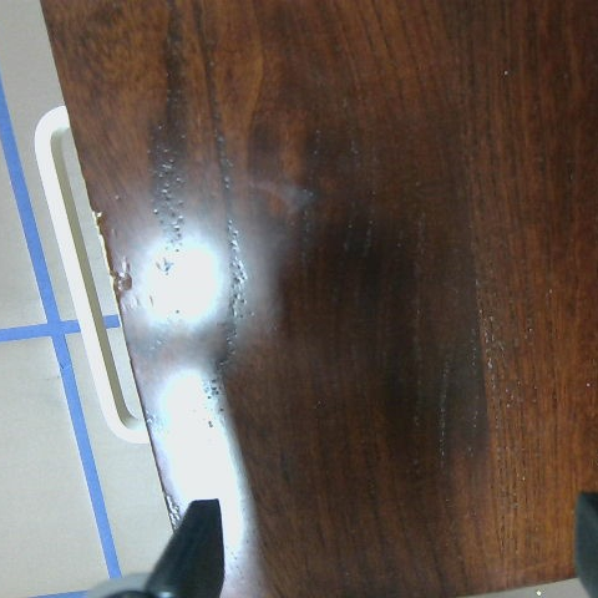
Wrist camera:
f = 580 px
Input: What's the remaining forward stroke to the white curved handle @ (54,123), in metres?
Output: 0.116 m
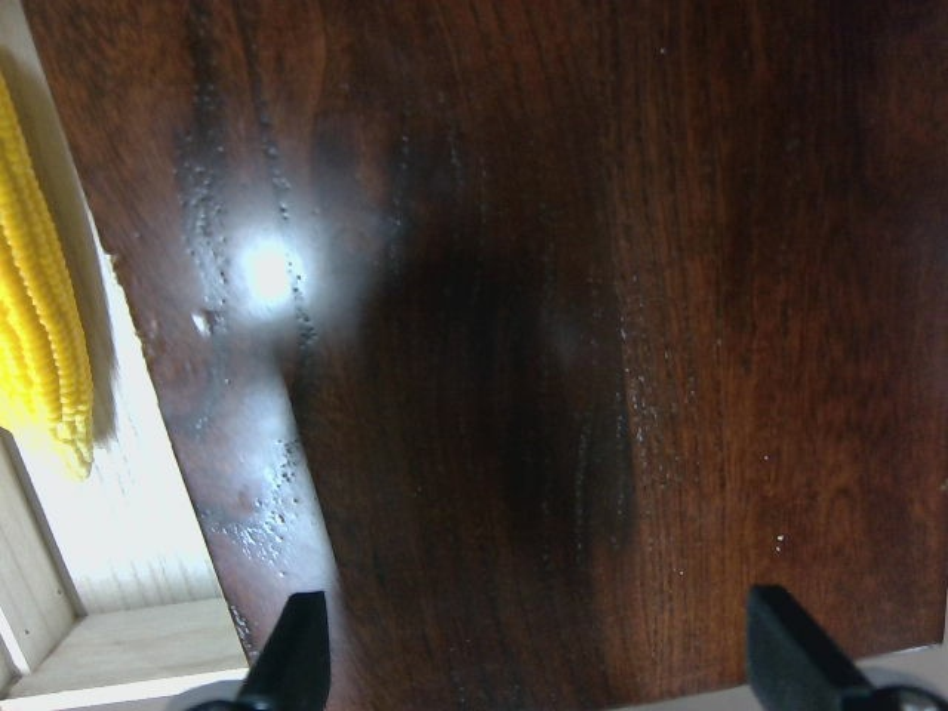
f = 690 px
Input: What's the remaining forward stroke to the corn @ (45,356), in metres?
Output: 0.101 m
